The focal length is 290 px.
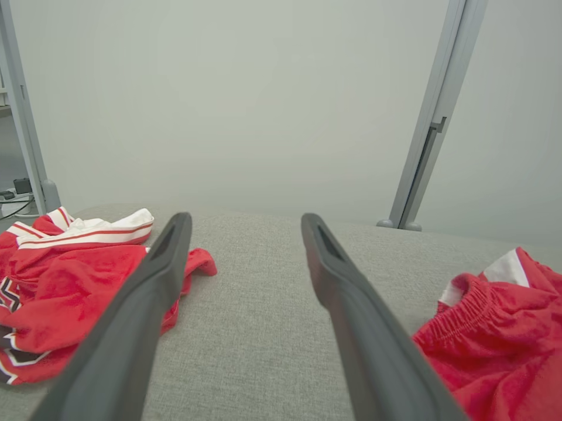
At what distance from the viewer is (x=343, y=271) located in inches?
3.13

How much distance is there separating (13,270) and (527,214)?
3.221 feet

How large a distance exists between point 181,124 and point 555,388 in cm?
73.2

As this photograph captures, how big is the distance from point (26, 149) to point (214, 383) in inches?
37.26

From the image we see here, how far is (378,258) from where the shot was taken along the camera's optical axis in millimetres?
373

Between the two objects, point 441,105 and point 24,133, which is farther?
point 24,133

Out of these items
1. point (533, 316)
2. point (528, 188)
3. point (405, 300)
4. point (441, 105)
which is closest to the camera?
point (533, 316)

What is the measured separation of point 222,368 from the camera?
0.717 ft

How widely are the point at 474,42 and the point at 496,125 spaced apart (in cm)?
18.3

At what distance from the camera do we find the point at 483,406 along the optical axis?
0.20 meters

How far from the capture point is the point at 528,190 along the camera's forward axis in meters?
0.71

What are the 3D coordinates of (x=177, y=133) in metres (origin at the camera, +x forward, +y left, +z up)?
(0.697, 0.262, 0.196)

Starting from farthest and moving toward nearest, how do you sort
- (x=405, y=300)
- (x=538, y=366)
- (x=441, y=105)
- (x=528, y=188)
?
1. (x=528, y=188)
2. (x=441, y=105)
3. (x=405, y=300)
4. (x=538, y=366)

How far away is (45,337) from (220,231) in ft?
0.78

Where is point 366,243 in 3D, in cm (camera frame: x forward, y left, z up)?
(40.9, -11.8, -4.6)

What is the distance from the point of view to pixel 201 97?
2.153 ft

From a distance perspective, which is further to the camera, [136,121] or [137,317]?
[136,121]

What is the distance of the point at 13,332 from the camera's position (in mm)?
188

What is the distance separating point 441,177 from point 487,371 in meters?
0.58

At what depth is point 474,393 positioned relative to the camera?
0.20 meters

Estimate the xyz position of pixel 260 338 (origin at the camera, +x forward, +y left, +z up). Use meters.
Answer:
(0.245, 0.018, -0.109)

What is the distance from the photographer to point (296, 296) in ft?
0.96

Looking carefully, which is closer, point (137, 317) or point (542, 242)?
point (137, 317)
